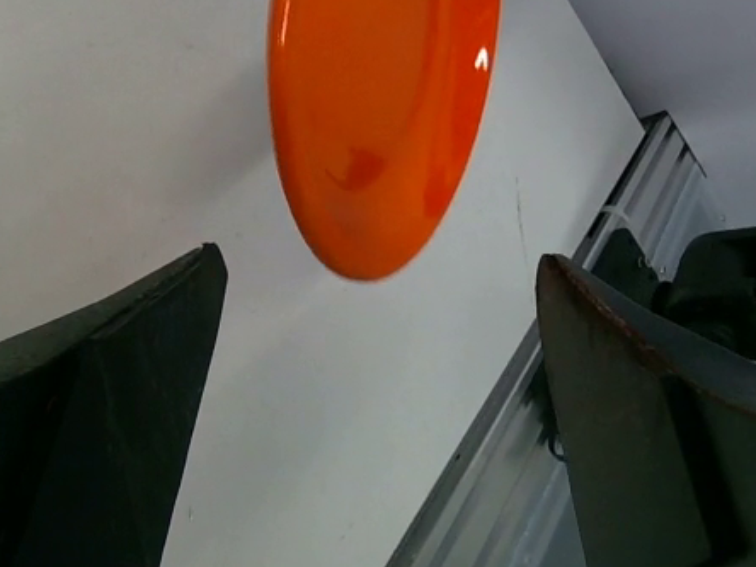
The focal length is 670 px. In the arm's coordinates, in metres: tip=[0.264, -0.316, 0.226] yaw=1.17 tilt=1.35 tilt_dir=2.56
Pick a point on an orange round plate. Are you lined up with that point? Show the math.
Orange round plate: pixel (385, 2)
Going straight down, the gripper lands at: (94, 363)
Error right in the picture ≈ 0.020 m
Error up in the picture ≈ 0.100 m
Picture right, in the arm's axes = (cos(yaw), sin(yaw)) = (cos(1.17), sin(1.17)) = (0.390, 0.921)
Picture up, in the arm's axes = (-sin(yaw), cos(yaw)) = (-0.921, 0.390)
Move = error right × picture right + error up × picture up = 0.020 × (0.390, 0.921) + 0.100 × (-0.921, 0.390) = (-0.084, 0.057) m
Goal = tip + move = (0.264, -0.316) + (-0.084, 0.057) = (0.180, -0.259) m
Distance to move = √((-0.084)² + 0.057²) = 0.102 m
Lined up (within 0.02 m)? 0.102 ≥ 0.02, so no
